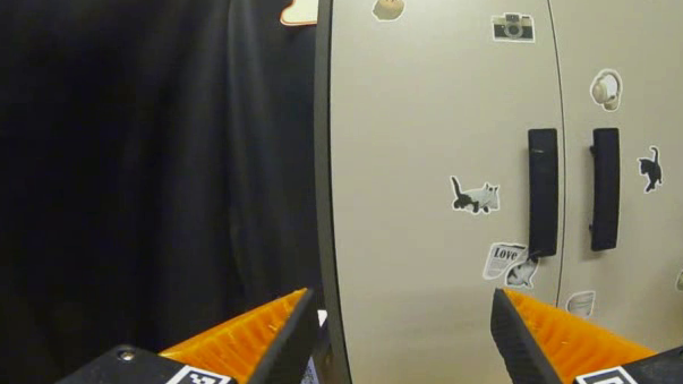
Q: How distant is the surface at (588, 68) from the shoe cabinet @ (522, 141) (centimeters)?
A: About 12.6 cm.
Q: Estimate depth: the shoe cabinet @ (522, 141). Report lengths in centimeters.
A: Roughly 33.8 cm from the viewpoint.
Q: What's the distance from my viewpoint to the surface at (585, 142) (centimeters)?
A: Its depth is about 32.3 cm.
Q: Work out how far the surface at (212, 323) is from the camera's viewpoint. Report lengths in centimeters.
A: It's about 78.4 cm away.
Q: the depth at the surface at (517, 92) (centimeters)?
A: The camera is 33.1 cm from the surface at (517, 92).
